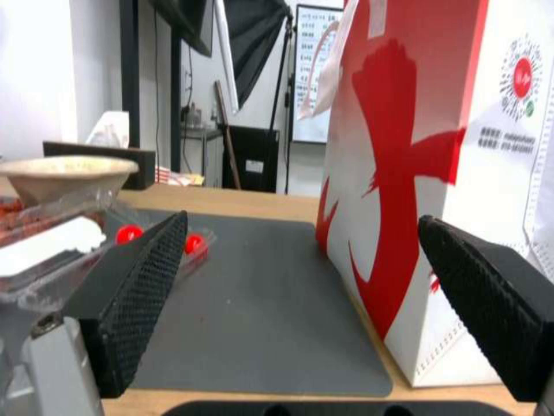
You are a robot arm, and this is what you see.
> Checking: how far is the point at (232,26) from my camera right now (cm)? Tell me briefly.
The point at (232,26) sits 123.2 centimetres from the camera.
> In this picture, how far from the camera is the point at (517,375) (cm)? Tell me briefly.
Seen from the camera, the point at (517,375) lies at a depth of 7.7 centimetres.
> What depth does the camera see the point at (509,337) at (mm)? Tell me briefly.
Looking through the camera, the point at (509,337) is about 78 millimetres away.
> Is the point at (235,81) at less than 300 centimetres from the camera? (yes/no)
Yes.
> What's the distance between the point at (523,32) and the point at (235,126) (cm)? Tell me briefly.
distance from the point at (523,32) to the point at (235,126) is roughly 257.9 centimetres
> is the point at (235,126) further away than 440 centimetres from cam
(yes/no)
No.
